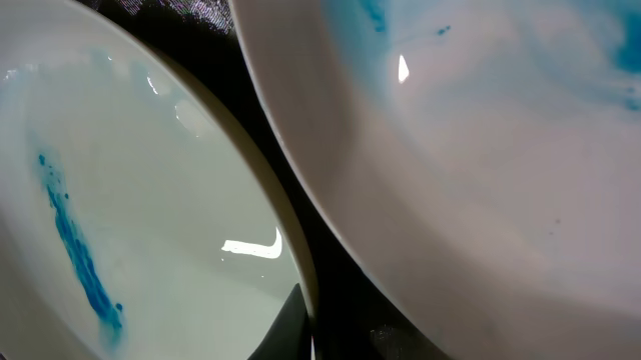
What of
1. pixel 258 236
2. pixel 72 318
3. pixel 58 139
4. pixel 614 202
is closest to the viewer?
pixel 614 202

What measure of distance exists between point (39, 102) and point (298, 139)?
10.3 cm

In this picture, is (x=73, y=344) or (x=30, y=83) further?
(x=73, y=344)

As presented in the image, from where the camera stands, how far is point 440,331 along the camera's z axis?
0.06 meters

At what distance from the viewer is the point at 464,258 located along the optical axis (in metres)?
0.07

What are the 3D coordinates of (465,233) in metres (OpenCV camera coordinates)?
(0.032, 0.012, 0.070)

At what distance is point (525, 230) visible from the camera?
0.07 meters

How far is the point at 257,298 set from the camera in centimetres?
10.3

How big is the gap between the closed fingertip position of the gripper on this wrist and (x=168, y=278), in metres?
0.06

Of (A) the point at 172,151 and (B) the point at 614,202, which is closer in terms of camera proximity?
(B) the point at 614,202

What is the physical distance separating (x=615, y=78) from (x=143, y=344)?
17.5 cm

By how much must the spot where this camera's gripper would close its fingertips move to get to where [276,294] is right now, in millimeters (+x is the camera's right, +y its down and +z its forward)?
(-12, 1, 5)

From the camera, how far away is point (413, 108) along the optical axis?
0.07m

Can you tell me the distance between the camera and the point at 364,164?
7.2cm

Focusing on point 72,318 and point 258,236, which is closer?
point 258,236

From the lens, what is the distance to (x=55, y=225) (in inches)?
5.28

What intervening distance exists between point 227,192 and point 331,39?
1.96 inches

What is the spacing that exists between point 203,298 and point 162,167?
48 millimetres

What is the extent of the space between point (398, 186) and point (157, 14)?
0.08 metres

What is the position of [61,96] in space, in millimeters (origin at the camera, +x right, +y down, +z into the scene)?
(-84, -27, 106)

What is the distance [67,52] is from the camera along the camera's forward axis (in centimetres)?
9.8

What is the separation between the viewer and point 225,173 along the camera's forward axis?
3.54 inches

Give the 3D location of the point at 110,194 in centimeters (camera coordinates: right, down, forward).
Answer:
(-7.2, 0.6, 11.3)

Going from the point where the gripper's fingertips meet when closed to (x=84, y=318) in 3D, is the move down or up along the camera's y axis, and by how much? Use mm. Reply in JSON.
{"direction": "down", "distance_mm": 31}

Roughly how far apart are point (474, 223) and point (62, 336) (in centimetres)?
19.6

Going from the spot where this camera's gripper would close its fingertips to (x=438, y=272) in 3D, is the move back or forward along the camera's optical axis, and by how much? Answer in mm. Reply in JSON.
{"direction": "back", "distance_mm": 27}

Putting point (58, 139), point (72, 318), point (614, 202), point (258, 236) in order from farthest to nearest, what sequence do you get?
point (72, 318) → point (58, 139) → point (258, 236) → point (614, 202)
